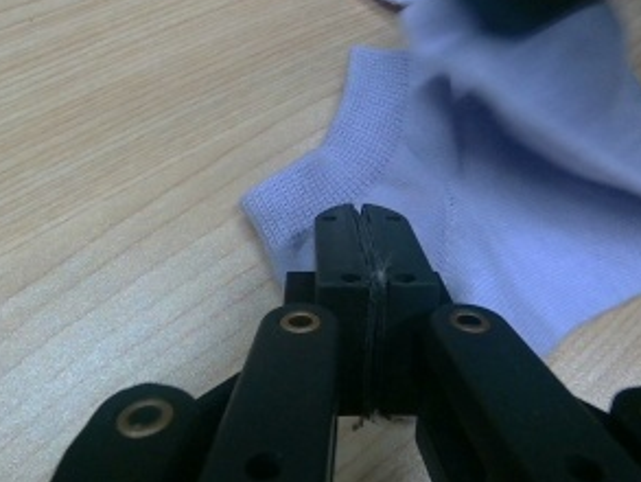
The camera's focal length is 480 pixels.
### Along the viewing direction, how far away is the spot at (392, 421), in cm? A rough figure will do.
I'd say 10 cm.

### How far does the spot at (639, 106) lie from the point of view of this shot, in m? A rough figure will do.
0.13 m from the camera.

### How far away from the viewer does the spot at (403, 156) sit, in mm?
Approximately 110 mm.

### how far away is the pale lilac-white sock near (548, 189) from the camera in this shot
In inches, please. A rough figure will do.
Approximately 4 in.

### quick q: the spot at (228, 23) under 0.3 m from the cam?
yes

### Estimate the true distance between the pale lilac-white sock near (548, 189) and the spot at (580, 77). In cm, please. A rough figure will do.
Approximately 4 cm.

